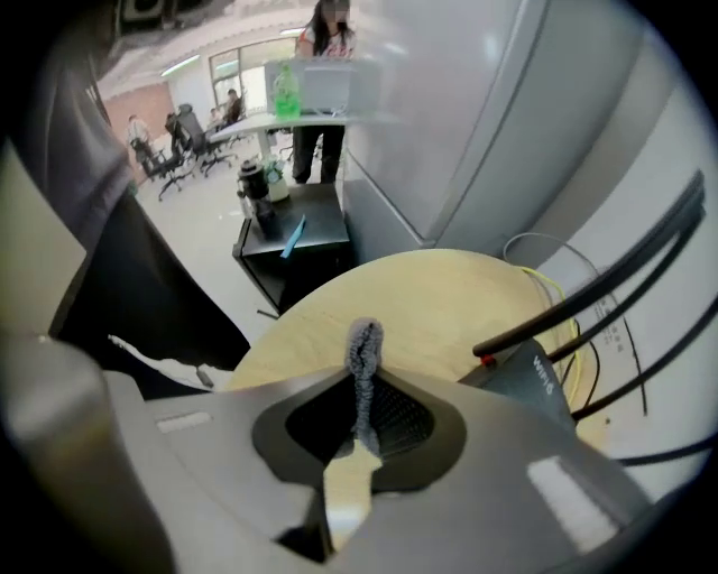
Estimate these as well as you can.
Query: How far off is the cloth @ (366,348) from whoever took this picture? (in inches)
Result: About 3.8 in
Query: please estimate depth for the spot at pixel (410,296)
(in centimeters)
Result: About 17.9 cm
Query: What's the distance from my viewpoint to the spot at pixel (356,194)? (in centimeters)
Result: About 51.8 cm
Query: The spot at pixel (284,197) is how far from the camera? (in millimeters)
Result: About 600 mm
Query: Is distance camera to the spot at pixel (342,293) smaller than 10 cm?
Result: No
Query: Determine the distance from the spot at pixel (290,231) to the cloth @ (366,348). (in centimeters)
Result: About 51.5 cm
